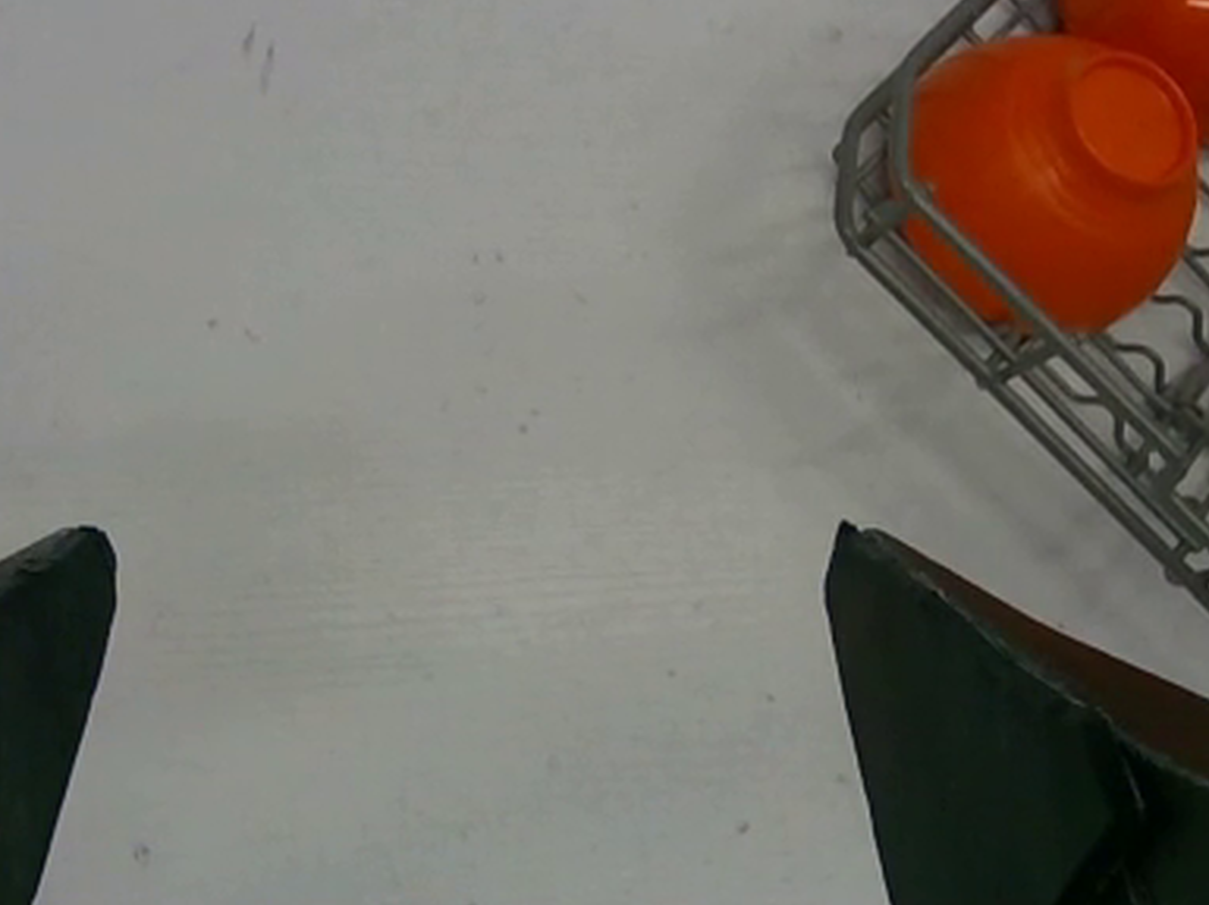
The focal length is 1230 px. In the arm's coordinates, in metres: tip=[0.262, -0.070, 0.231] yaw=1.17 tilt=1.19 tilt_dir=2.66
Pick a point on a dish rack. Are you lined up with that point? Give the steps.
Dish rack: at (1185, 413)
Where the gripper would land if lowered vertically: (329, 743)
Offset right in the image ≈ 0.291 m
Offset up in the image ≈ 0.115 m
Image right, in the arm's axes = (cos(yaw), sin(yaw)) = (cos(1.17), sin(1.17)) = (0.390, 0.921)
Image up, in the arm's axes = (-sin(yaw), cos(yaw)) = (-0.921, 0.390)
Move = offset right × image right + offset up × image up = 0.291 × (0.390, 0.921) + 0.115 × (-0.921, 0.390) = (0.008, 0.313) m
Goal = tip + move = (0.262, -0.070) + (0.008, 0.313) = (0.270, 0.243) m
Distance to move = √(0.008² + 0.313²) = 0.313 m
Lined up (within 0.02 m)? 0.313 ≥ 0.02, so no
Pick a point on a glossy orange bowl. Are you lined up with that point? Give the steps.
Glossy orange bowl: at (1053, 142)
Where the gripper would land if lowered vertically: (329, 743)
Offset right in the image ≈ 0.214 m
Offset up in the image ≈ 0.182 m
Image right, in the arm's axes = (cos(yaw), sin(yaw)) = (cos(1.17), sin(1.17)) = (0.390, 0.921)
Image up, in the arm's axes = (-sin(yaw), cos(yaw)) = (-0.921, 0.390)
Move = offset right × image right + offset up × image up = 0.214 × (0.390, 0.921) + 0.182 × (-0.921, 0.390) = (-0.084, 0.268) m
Goal = tip + move = (0.262, -0.070) + (-0.084, 0.268) = (0.178, 0.198) m
Distance to move = √((-0.084)² + 0.268²) = 0.281 m
Lined up (within 0.02 m)? 0.281 ≥ 0.02, so no
